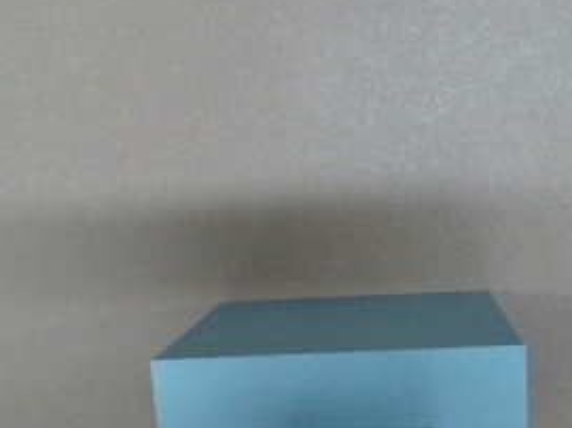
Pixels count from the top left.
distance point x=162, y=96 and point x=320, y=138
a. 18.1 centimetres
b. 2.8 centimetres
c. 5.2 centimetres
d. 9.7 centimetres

c. 5.2 centimetres

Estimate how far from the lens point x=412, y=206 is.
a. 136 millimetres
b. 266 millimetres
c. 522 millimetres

b. 266 millimetres

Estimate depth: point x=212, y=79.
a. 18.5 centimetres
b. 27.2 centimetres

b. 27.2 centimetres

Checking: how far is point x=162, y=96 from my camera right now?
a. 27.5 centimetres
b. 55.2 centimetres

a. 27.5 centimetres

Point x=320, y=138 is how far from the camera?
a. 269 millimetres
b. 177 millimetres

a. 269 millimetres

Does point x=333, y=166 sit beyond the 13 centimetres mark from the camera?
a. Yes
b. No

a. Yes

